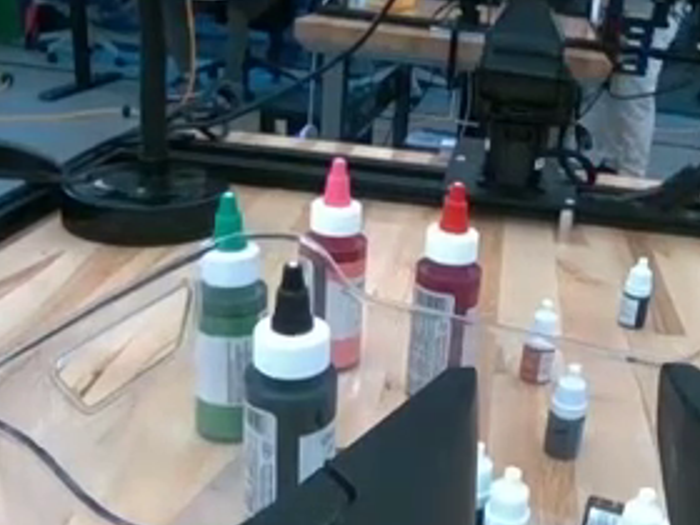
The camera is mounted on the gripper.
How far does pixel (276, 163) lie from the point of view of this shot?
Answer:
0.803 metres.
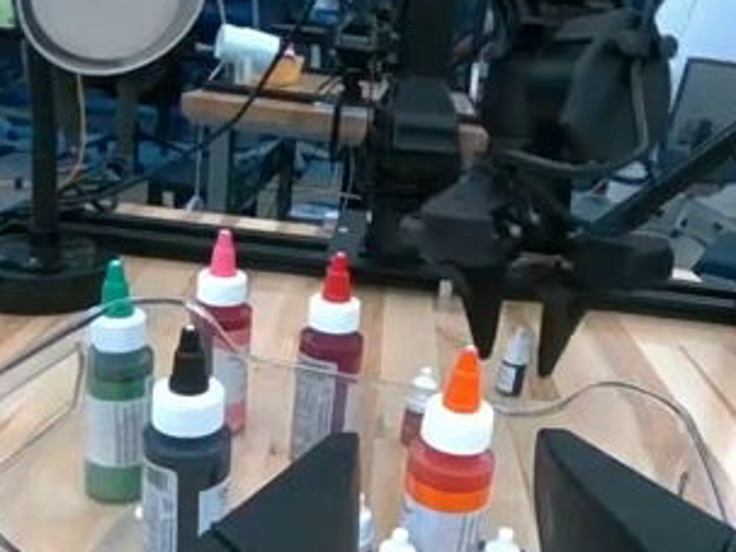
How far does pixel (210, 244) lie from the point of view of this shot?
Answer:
0.782 metres.
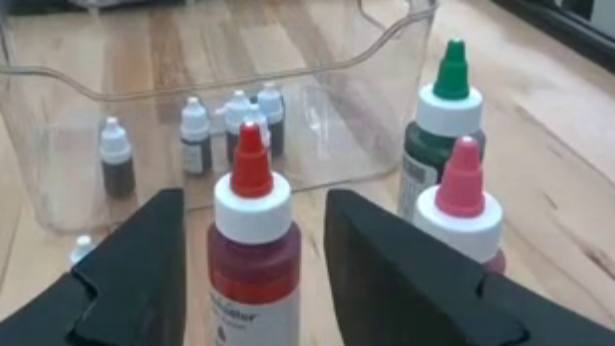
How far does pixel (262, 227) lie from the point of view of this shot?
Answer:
0.223 metres.
